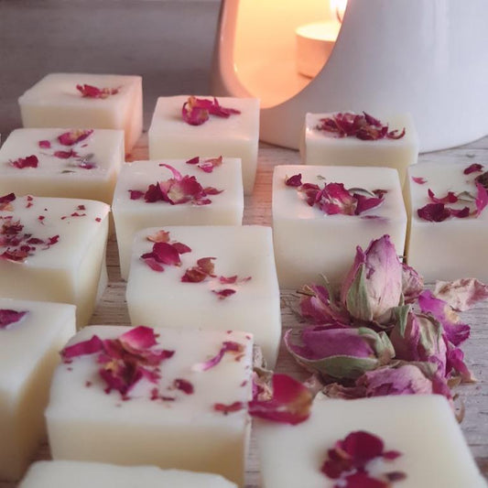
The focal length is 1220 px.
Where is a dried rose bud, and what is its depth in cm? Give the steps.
Position in the image: (341, 350)
Edge pixels: (287, 347), (394, 352)
Apparent span = √((394 - 287)² + (352 - 347)²) = 107 px
Real span ≈ 1.9 cm
Distance from the camera = focal length × real span / apparent span = 1220 × 1.9 / 107 = 21.7 cm
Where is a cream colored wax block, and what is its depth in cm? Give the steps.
Position in the image: (157, 406)
Edge pixels: (46, 416), (249, 397)
Apparent span = √((249 - 46)² + (416 - 397)²) = 204 px
Real span ≈ 3.1 cm
Distance from the camera = focal length × real span / apparent span = 1220 × 3.1 / 204 = 18.5 cm
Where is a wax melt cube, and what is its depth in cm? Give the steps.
Position in the image: (384, 418)
Edge pixels: (258, 446), (465, 442)
Apparent span = √((465 - 258)² + (446 - 442)²) = 207 px
Real span ≈ 3.1 cm
Distance from the camera = focal length × real span / apparent span = 1220 × 3.1 / 207 = 18.3 cm
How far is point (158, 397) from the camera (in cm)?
18.8
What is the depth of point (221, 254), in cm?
22.8
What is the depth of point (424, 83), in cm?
29.7
